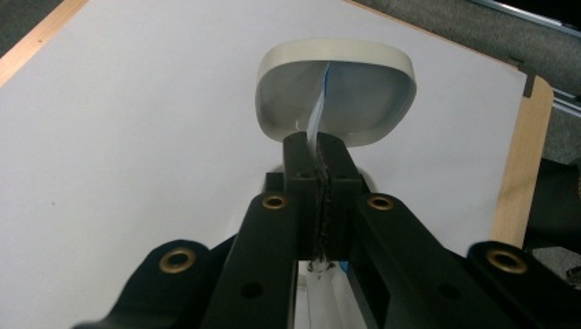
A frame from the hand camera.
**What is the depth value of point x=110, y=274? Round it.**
25 centimeters

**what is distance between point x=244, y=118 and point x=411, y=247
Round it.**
26 centimeters

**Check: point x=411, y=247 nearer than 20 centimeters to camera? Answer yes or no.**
yes

